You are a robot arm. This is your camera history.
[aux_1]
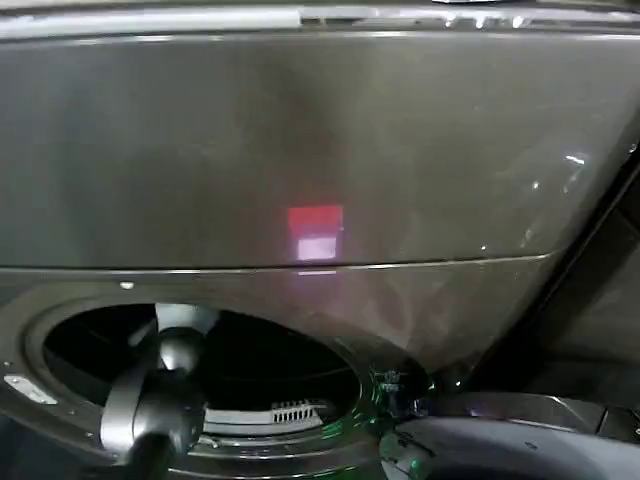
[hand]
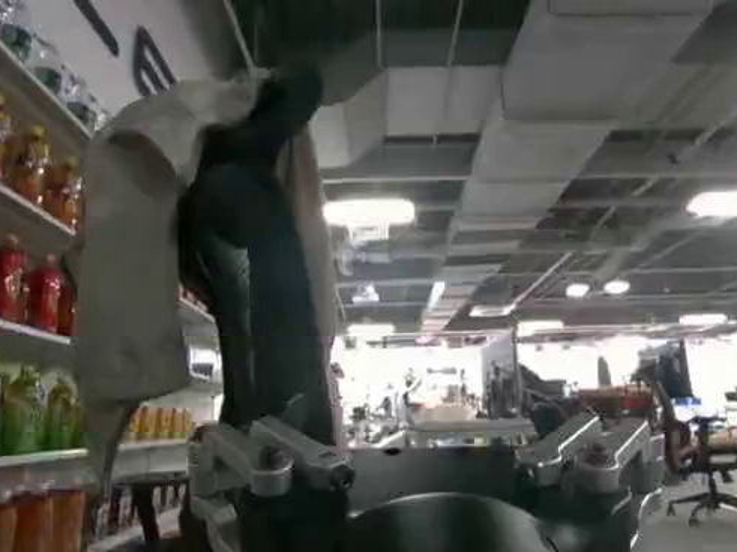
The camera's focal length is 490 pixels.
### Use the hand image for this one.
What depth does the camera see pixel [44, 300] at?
Estimated at 103.4 cm.

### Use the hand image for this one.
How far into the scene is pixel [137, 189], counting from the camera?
It's 36.6 cm away.

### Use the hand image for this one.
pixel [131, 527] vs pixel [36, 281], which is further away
Pixel [131, 527], it's more distant.

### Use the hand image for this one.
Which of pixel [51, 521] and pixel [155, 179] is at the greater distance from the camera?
Pixel [51, 521] is the more distant one.

